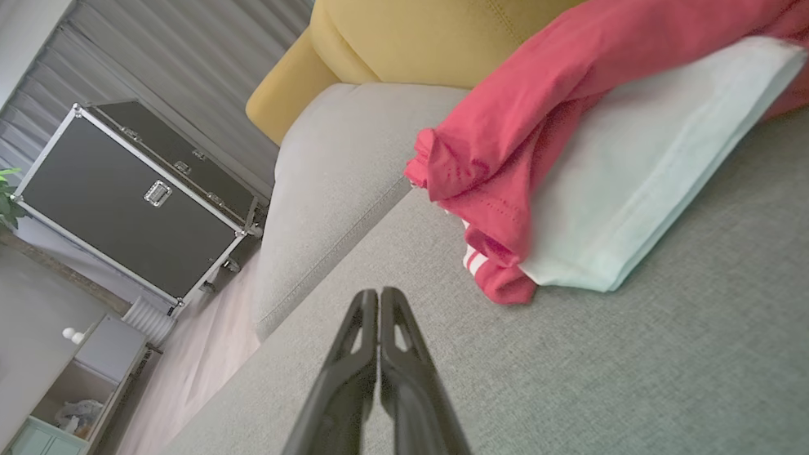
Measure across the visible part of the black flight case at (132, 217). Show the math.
True size ≈ 105.8 cm
Edges: (104, 260), (186, 140)
Size in the image = √((186 − 104)² + (260 − 140)²) = 145 px
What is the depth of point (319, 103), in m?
2.17
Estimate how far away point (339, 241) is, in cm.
62.5
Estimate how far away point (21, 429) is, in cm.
190.8
